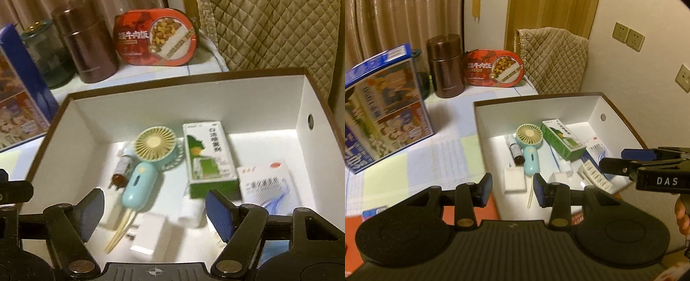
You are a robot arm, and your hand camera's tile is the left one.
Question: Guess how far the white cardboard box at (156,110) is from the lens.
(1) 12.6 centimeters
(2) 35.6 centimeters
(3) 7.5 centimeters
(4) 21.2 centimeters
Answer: 2

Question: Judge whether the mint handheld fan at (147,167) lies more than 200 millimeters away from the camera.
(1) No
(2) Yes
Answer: 2

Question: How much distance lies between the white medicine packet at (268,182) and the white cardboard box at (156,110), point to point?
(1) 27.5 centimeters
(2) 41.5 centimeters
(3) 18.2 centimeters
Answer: 3

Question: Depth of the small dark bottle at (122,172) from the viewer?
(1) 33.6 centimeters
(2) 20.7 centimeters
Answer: 1

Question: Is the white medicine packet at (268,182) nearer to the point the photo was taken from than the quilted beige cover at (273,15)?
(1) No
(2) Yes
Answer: 2

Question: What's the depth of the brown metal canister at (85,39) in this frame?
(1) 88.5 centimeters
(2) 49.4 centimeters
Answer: 2

